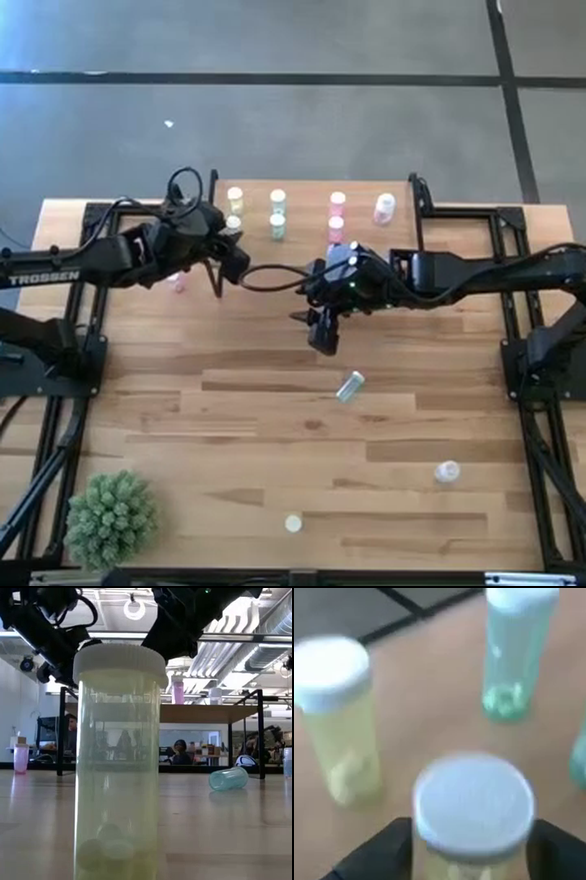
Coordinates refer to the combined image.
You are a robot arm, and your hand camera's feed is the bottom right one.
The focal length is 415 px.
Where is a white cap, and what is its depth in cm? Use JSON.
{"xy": [473, 841], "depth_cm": 8.6}
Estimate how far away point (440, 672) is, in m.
0.22
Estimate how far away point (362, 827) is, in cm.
16.0
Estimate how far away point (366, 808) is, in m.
0.17
